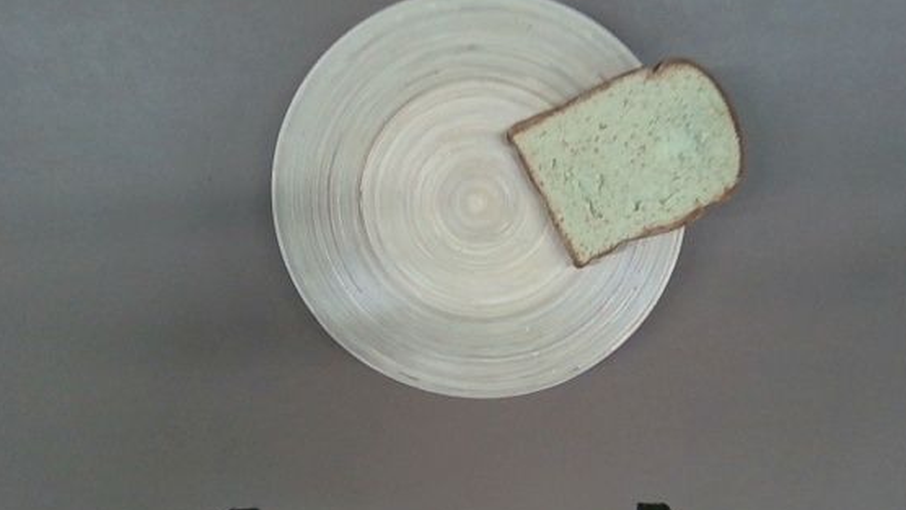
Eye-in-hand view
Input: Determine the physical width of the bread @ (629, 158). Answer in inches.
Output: About 5.5 in
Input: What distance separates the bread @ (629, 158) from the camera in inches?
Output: About 17.1 in
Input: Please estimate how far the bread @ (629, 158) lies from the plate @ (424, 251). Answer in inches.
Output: About 6.7 in
